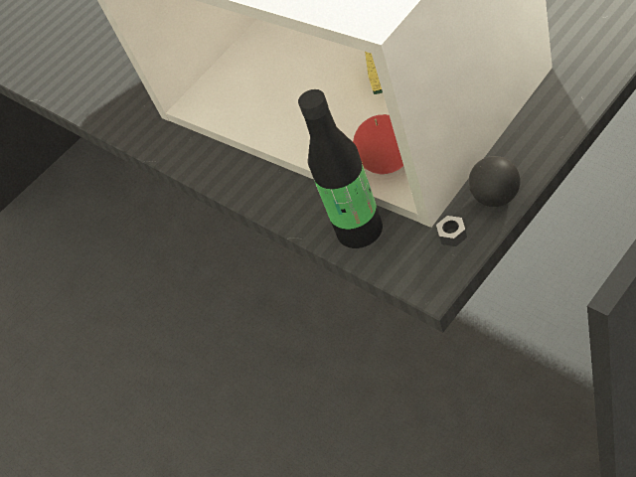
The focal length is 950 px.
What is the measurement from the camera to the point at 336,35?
0.986m

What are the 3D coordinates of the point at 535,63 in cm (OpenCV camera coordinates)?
(28.5, -23.0, 124.2)

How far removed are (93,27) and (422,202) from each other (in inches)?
30.67

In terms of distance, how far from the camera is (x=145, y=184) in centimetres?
242.5

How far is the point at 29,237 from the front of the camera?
2418mm

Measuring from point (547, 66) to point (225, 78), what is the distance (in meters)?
0.475

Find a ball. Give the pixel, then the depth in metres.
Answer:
(494, 181), 1.121 metres

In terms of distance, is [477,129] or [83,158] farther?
[83,158]

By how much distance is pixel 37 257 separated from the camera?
2.364m

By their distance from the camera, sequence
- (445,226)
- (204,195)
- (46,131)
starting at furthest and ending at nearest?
(46,131) → (204,195) → (445,226)

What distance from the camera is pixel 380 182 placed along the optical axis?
48.02 inches

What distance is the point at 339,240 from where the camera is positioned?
119.7 centimetres

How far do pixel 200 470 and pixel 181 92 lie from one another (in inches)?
31.94

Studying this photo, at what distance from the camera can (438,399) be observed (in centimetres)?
183.2

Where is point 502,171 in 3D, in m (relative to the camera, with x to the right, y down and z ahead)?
(0.219, -0.080, 1.123)

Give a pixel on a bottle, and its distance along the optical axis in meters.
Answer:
(339, 175), 1.080 meters

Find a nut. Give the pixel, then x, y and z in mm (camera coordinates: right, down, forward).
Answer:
(448,226), at (160, -15, 1159)

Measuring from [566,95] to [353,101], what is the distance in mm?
290

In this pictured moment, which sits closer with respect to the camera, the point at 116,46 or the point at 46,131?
the point at 116,46

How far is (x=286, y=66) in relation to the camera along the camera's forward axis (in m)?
1.411
